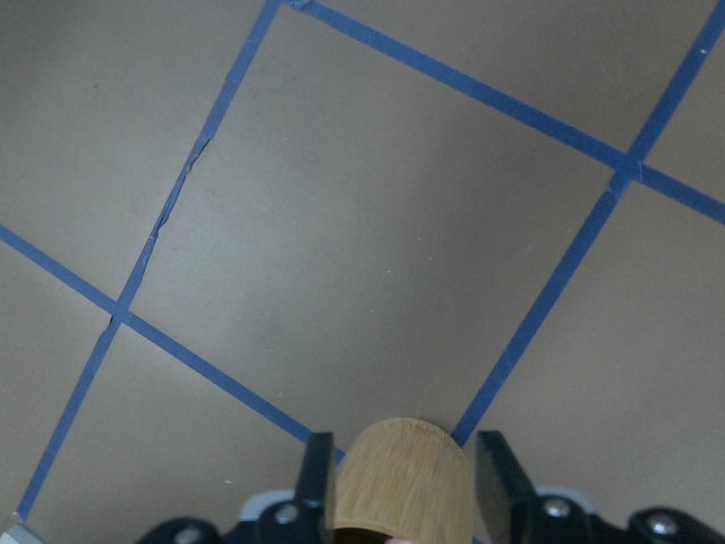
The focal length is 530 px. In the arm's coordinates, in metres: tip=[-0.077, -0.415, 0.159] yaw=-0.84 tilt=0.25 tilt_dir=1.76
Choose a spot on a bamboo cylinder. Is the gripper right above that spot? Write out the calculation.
Bamboo cylinder: at (403, 476)
Where the gripper would land: (443, 369)
Gap right in the picture ≈ -0.014 m
Gap up in the picture ≈ -0.036 m
Picture right, in the arm's axes = (cos(yaw), sin(yaw)) = (cos(-0.84), sin(-0.84)) = (0.667, -0.745)
Picture up, in the arm's axes = (-sin(yaw), cos(yaw)) = (0.745, 0.667)
Move = gap right · picture right + gap up · picture up = -0.014 · (0.667, -0.745) + (-0.036) · (0.745, 0.667) = (-0.036, -0.014) m
New position = tip + move = (-0.077, -0.415) + (-0.036, -0.014) = (-0.113, -0.429) m
Distance to move = √((-0.036)² + (-0.014)²) = 0.039 m
Lined up (within 0.02 m)? 0.039 ≥ 0.02, so no
